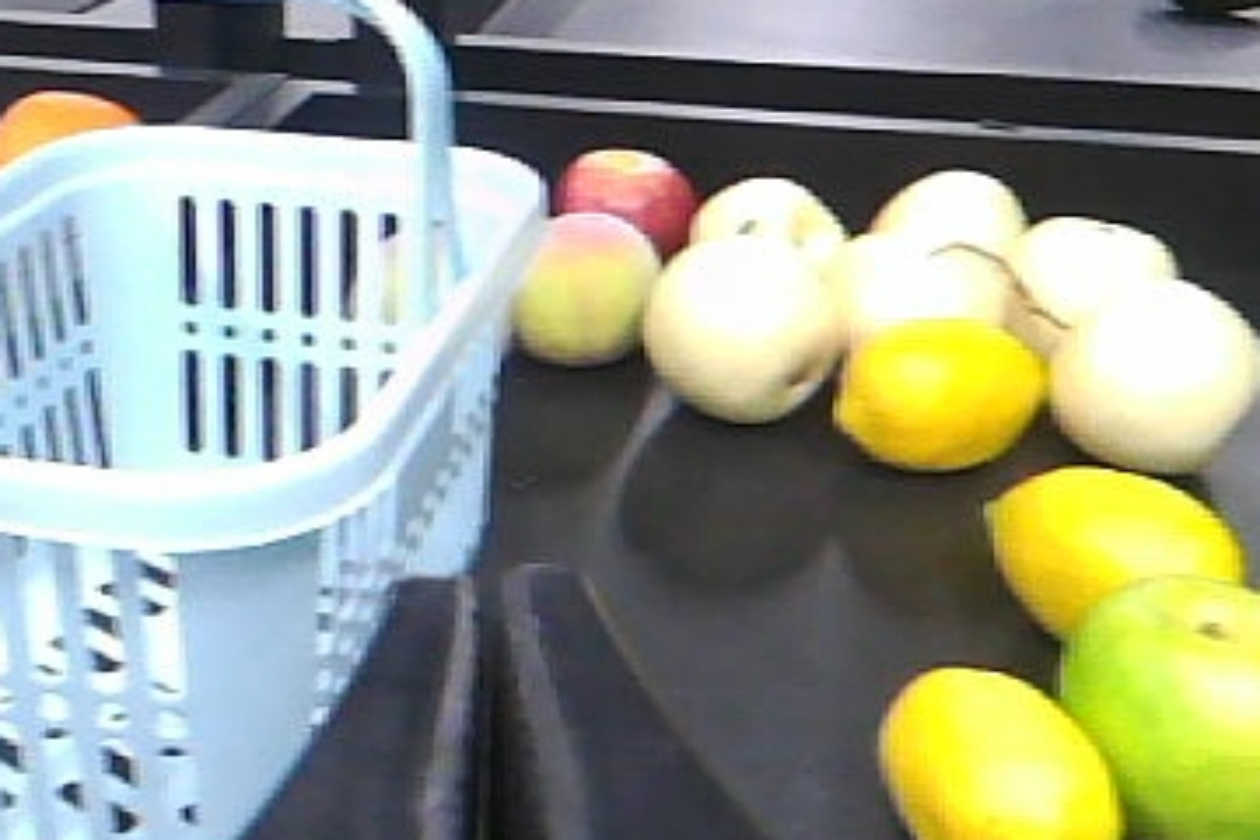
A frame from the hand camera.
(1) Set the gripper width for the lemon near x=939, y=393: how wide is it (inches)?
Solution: The lemon near x=939, y=393: about 3.4 inches.
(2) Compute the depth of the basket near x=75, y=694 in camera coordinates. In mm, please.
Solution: Estimated at 456 millimetres.
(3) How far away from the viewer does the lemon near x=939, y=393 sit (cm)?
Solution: It's roughly 71.1 centimetres from the lens.
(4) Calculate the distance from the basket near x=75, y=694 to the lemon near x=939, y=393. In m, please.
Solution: Around 0.395 metres.
